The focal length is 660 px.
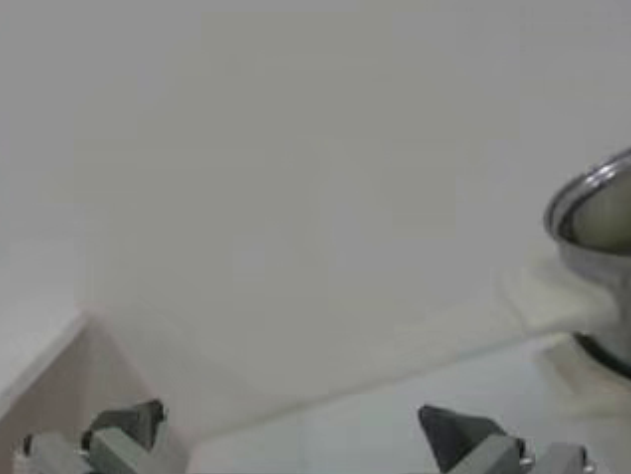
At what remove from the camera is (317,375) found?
773 mm

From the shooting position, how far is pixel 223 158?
719mm

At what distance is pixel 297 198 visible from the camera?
2.386 ft

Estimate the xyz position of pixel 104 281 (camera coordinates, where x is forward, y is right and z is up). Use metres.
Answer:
(0.756, -0.250, -0.053)

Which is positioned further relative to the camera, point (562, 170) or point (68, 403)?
point (68, 403)

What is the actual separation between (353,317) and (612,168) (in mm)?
346

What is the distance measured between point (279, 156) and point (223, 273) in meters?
0.149

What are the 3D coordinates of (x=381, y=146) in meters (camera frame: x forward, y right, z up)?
(0.711, 0.069, 0.096)

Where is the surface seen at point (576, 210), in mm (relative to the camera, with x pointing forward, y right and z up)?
(469, 180, 18)

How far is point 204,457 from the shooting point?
0.759m

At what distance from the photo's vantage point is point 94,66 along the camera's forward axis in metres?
0.699

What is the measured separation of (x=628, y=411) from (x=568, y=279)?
8.0cm

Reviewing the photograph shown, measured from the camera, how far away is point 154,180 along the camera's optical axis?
0.727m

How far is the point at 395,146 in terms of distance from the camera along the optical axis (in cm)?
71.1

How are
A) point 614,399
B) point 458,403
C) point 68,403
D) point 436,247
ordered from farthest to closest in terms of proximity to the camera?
point 68,403 → point 436,247 → point 458,403 → point 614,399

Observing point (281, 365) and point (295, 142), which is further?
point (281, 365)

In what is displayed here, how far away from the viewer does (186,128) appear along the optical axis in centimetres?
71.2

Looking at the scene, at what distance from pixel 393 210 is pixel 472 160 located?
0.323ft

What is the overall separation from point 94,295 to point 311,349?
26.5 cm

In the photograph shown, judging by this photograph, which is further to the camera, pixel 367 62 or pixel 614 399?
pixel 367 62

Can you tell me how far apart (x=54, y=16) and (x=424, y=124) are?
41.3cm

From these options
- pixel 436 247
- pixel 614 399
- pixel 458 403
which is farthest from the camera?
pixel 436 247

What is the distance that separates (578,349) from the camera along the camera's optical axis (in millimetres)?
417
